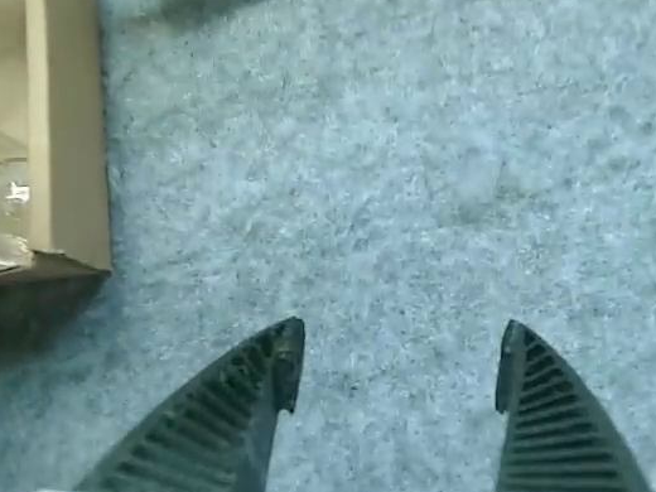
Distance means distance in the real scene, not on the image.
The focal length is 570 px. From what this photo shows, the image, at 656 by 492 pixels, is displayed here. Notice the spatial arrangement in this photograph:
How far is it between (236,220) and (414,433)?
0.087 m

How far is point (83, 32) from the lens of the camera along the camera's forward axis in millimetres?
181

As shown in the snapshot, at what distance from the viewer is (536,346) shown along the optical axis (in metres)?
0.117

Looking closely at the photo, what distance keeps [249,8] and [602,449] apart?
172 mm

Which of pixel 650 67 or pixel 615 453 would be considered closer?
pixel 615 453

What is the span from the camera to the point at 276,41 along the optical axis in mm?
194

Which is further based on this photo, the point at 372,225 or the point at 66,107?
the point at 372,225

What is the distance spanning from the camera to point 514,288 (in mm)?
177

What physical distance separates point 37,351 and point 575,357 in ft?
0.549

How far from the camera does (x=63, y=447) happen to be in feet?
0.587

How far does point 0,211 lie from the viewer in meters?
0.190

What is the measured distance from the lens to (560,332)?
0.571 feet

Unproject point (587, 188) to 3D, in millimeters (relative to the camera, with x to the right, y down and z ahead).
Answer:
(84, -18, 180)

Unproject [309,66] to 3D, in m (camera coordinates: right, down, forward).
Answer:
(-0.006, -0.061, 0.192)

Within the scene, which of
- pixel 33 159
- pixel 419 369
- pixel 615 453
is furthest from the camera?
pixel 419 369

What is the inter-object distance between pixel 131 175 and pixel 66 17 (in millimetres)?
50

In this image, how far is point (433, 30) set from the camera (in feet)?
0.626

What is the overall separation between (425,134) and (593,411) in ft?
0.367

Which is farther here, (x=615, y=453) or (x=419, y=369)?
(x=419, y=369)

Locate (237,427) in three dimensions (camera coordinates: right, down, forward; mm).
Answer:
(-15, 30, 97)

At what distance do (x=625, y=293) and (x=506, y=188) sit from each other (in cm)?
4.9

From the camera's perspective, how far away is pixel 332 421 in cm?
17.5

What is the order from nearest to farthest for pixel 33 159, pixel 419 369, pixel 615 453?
pixel 615 453 → pixel 33 159 → pixel 419 369
